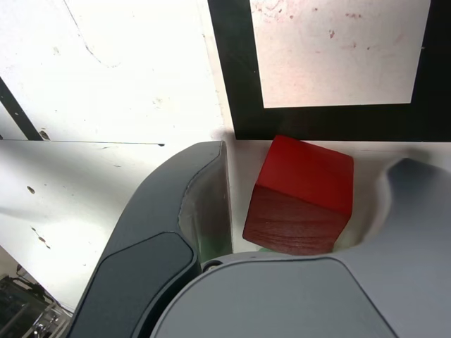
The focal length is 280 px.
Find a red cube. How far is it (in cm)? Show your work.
Location: (299, 211)
Edge pixels: (254, 186), (351, 214)
Span in the image = sqrt((351 - 254)^2 + (214 - 186)^2) = 101 px
True span: about 3.9 cm
Distance from the camera = focal length * true span / span in the image = 280 * 3.9 / 101 = 10.8 cm
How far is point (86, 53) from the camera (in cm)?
15.4
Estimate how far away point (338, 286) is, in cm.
5.4
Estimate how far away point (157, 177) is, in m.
0.10
